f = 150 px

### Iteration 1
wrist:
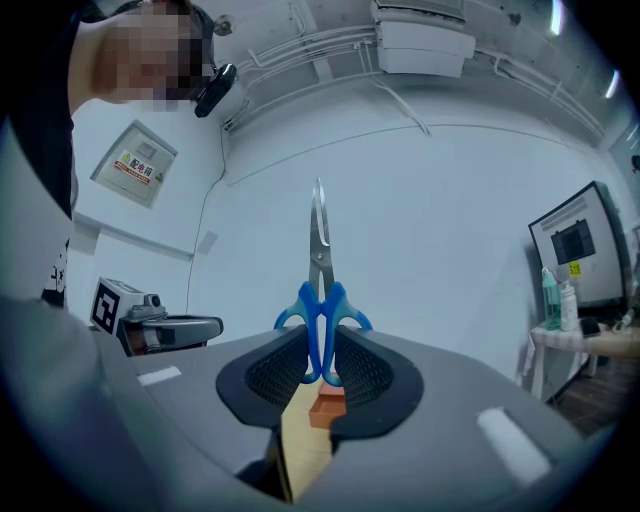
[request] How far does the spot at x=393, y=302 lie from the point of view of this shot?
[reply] Approx. 597 millimetres
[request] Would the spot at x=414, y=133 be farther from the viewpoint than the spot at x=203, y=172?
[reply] No
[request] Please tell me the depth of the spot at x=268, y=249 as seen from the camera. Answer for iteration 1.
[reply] Approx. 860 millimetres
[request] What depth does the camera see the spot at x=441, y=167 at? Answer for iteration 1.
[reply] Approx. 674 millimetres

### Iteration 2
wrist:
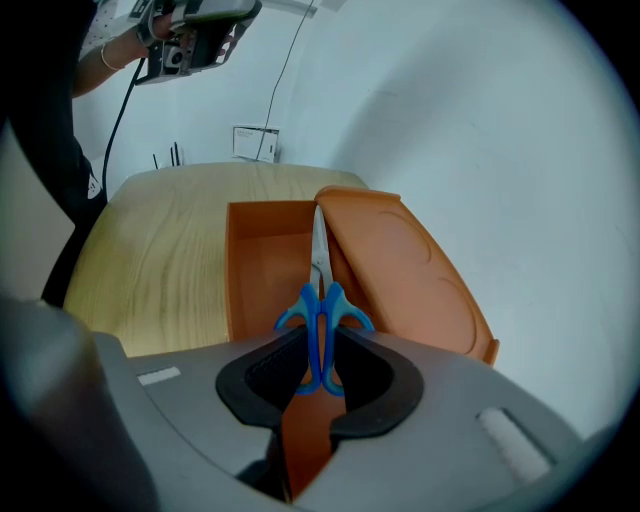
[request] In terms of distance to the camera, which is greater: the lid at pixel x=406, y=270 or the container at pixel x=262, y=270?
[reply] The container

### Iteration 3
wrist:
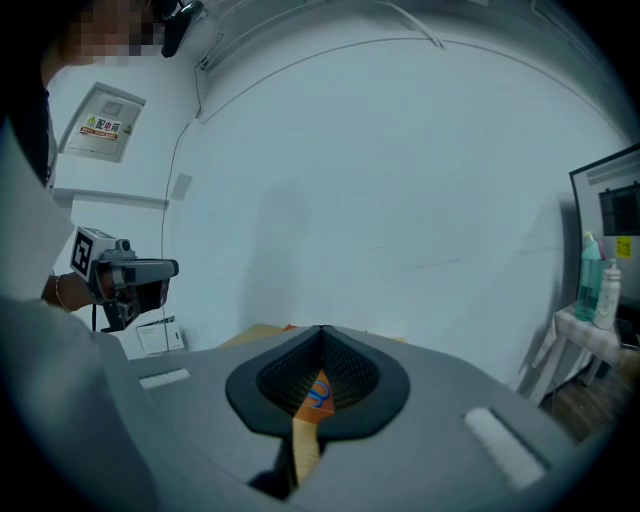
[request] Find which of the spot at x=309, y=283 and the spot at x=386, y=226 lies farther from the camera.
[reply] The spot at x=309, y=283
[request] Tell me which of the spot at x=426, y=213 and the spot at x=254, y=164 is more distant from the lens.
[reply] The spot at x=254, y=164
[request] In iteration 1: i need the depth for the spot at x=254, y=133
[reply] Approx. 1301 millimetres
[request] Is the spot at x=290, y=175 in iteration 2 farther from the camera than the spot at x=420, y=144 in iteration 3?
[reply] No
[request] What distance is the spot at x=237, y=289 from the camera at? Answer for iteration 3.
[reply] Approx. 645 millimetres
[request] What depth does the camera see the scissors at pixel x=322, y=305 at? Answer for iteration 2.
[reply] Approx. 106 millimetres
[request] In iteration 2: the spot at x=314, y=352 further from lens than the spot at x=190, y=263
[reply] No
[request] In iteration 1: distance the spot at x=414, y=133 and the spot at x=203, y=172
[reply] Approx. 1713 millimetres
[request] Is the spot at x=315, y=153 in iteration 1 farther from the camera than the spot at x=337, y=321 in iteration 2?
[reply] Yes
